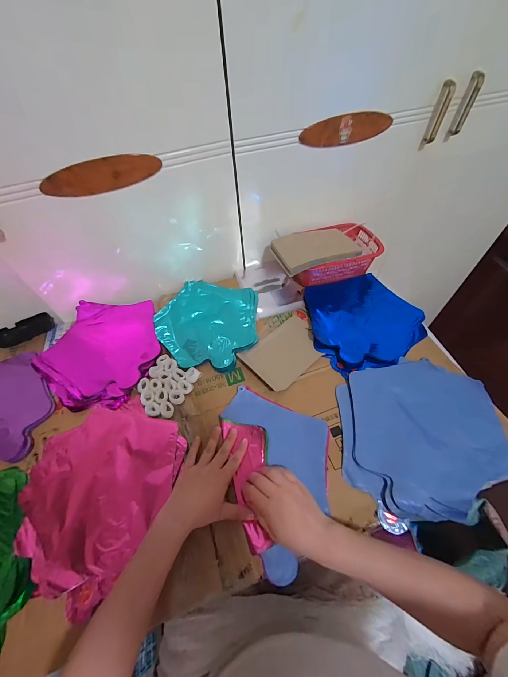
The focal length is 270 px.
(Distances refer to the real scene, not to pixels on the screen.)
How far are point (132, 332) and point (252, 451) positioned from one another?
0.367 meters

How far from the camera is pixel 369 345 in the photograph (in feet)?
1.824

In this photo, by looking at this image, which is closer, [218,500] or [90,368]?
[218,500]

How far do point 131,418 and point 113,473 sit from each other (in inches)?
3.51

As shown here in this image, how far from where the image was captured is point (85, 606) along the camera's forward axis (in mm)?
346

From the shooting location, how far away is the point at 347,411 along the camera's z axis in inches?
18.87

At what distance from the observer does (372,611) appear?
0.452 metres

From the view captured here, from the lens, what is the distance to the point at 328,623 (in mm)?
421

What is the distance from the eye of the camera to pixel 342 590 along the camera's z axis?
1.486 feet

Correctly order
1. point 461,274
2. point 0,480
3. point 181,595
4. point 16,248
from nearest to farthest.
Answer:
1. point 181,595
2. point 0,480
3. point 16,248
4. point 461,274

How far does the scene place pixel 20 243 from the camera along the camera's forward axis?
1.659 ft

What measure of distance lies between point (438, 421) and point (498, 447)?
0.292 ft

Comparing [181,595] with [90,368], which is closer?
[181,595]

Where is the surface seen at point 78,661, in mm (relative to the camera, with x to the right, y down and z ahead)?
(-169, 312, 262)

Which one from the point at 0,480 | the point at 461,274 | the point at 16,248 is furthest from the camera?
the point at 461,274

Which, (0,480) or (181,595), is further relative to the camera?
(0,480)

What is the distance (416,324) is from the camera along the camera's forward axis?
1.889 feet

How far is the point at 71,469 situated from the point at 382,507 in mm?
486

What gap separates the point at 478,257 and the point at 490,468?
3.360 ft

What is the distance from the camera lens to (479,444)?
1.464 ft

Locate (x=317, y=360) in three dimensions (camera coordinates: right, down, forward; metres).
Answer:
(0.127, 0.044, 0.546)

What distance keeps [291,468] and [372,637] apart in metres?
0.298

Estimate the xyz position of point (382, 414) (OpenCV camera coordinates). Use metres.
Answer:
(0.224, 0.134, 0.476)
